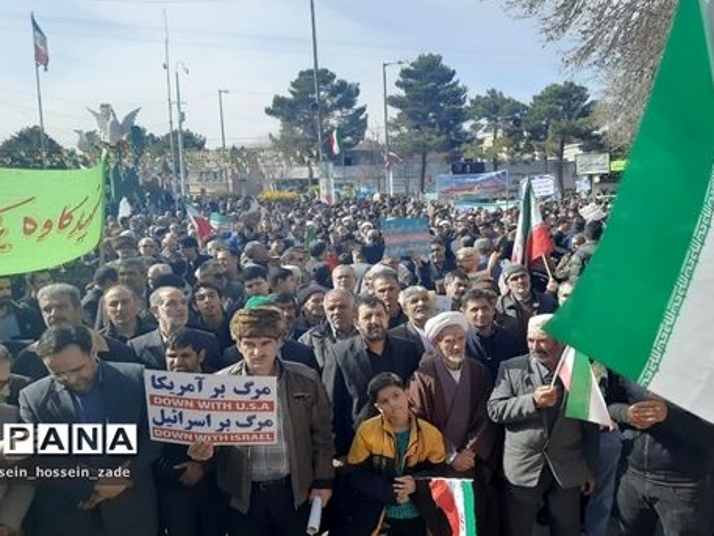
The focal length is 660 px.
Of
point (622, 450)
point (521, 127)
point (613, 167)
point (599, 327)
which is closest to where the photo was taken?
point (599, 327)

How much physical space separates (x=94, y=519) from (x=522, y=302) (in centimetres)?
360

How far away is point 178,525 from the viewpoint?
3466 millimetres

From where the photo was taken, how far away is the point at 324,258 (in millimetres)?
9036

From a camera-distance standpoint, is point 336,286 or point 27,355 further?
point 336,286

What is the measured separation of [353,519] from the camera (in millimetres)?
3305

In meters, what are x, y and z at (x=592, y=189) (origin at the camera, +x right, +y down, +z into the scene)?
(11.31, -3.75, 31.37)

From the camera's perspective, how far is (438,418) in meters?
3.50

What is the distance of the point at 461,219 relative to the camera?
16838 mm

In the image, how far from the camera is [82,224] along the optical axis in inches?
236

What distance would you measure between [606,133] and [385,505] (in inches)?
582

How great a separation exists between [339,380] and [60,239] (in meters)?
3.16

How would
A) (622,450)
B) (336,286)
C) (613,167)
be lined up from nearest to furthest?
(622,450) < (336,286) < (613,167)

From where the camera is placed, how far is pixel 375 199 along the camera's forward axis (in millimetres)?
34619

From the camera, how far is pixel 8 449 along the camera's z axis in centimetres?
293

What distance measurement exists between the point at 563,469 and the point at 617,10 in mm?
7748

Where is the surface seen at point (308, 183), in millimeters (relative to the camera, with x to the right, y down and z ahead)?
(-4072, -7150, 56492)

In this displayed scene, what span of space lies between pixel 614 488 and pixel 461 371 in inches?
61.5

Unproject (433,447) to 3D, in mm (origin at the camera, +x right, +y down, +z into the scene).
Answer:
(376, 879, 3236)

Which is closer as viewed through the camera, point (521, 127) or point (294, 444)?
point (294, 444)

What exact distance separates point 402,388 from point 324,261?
17.8 feet

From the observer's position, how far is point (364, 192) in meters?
44.7
